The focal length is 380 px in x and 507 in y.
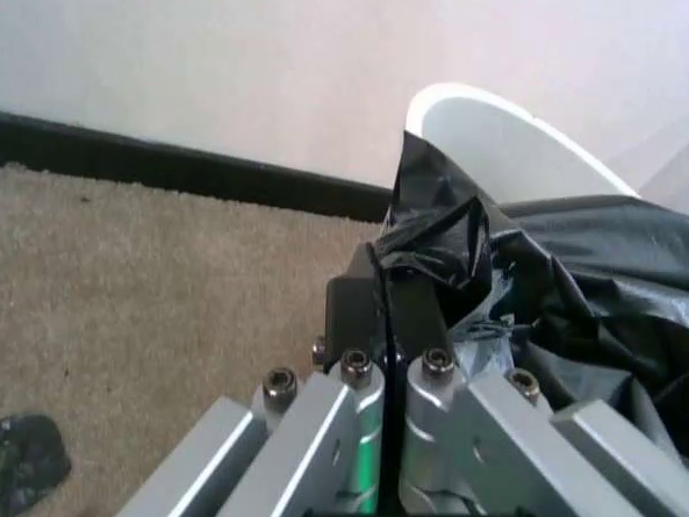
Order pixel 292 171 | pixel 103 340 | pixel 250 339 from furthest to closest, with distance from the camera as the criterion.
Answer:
pixel 292 171 → pixel 250 339 → pixel 103 340

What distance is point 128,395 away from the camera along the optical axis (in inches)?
13.42

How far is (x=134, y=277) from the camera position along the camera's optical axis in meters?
0.409

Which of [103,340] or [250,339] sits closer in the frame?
[103,340]

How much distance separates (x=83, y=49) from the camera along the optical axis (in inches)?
15.19

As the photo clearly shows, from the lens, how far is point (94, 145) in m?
0.439

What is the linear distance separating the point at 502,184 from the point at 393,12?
225 mm

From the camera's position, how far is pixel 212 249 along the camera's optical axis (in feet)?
1.552

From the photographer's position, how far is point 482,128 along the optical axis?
1.024 ft

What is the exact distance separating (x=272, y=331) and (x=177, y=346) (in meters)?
0.107

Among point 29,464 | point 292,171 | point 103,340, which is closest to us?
point 29,464

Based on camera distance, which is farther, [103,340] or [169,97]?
[169,97]

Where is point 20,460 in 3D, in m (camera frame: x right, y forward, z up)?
(-0.251, 0.285, -0.117)

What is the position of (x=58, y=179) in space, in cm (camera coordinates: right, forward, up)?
(-33.4, 43.5, 6.9)

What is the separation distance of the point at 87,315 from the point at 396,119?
423 millimetres

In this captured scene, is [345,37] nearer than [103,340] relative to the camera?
No

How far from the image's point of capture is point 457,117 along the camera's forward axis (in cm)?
29.3

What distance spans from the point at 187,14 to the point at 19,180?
0.770 feet

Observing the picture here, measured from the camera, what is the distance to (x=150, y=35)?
1.304 feet

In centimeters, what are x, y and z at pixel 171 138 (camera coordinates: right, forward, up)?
(-21.6, 46.9, 11.2)

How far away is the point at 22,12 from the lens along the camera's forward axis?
13.96 inches

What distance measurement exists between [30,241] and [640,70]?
0.880 m

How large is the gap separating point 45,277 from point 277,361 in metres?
0.241
